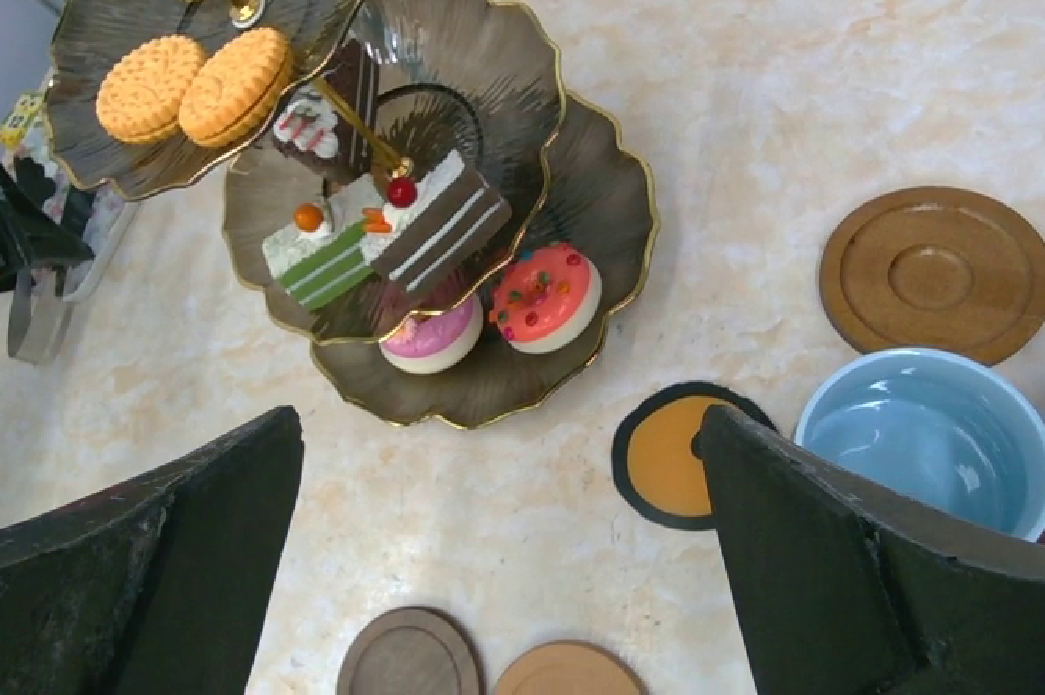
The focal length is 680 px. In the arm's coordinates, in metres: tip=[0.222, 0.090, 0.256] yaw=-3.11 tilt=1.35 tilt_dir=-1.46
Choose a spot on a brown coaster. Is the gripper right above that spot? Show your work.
Brown coaster: at (936, 271)
Going straight down, the gripper lands at: (667, 563)
Offset right in the picture: about 0.161 m
Offset up in the picture: about 0.140 m
Picture right, in the arm's axes = (cos(yaw), sin(yaw)) = (cos(-3.11), sin(-3.11)) = (-1.000, -0.032)
Picture up, in the arm's axes = (-sin(yaw), cos(yaw)) = (0.032, -1.000)
Move = offset right * picture right + offset up * picture up = 0.161 * (-1.000, -0.032) + 0.140 * (0.032, -1.000) = (-0.157, -0.145) m
New position = tip + move = (0.222, 0.090) + (-0.157, -0.145) = (0.065, -0.055) m
Distance to move = sqrt((-0.157)^2 + (-0.145)^2) = 0.214 m
Lined up (within 0.02 m)? 0.214 >= 0.02, so no
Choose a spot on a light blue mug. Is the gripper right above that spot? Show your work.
Light blue mug: at (917, 420)
Going straight down, the gripper lands at: (667, 563)
Offset right in the picture: about 0.131 m
Offset up in the picture: about 0.058 m
Picture right, in the arm's axes = (cos(yaw), sin(yaw)) = (cos(-3.11), sin(-3.11)) = (-1.000, -0.032)
Picture up, in the arm's axes = (-sin(yaw), cos(yaw)) = (0.032, -1.000)
Move = offset right * picture right + offset up * picture up = 0.131 * (-1.000, -0.032) + 0.058 * (0.032, -1.000) = (-0.129, -0.062) m
New position = tip + move = (0.222, 0.090) + (-0.129, -0.062) = (0.093, 0.028) m
Distance to move = sqrt((-0.129)^2 + (-0.062)^2) = 0.143 m
Lined up (within 0.02 m)? 0.143 >= 0.02, so no
